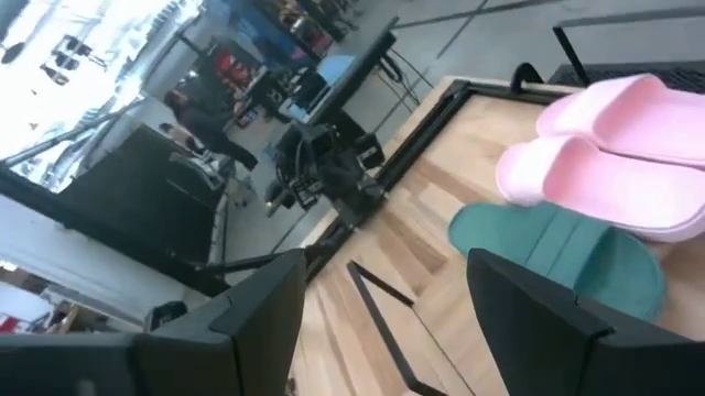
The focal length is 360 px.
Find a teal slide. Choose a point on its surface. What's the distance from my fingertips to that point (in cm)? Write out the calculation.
Where the fingertips would meet: at (388, 260), depth ≈ 10.9 cm
Teal slide: at (566, 245), depth ≈ 36.0 cm
Ahead = object depth − fingertip depth = 36.0 − 10.9 = 25.1 cm
Right of the fingertips ≈ 20.6 cm
Down from the fingertips ≈ 2.8 cm
Distance = √(ahead² + right² + down²) = √(25.1² + 20.6² + 2.8²) = 32.6 cm
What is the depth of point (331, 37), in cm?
155.6
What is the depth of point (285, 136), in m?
0.68
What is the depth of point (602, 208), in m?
0.38
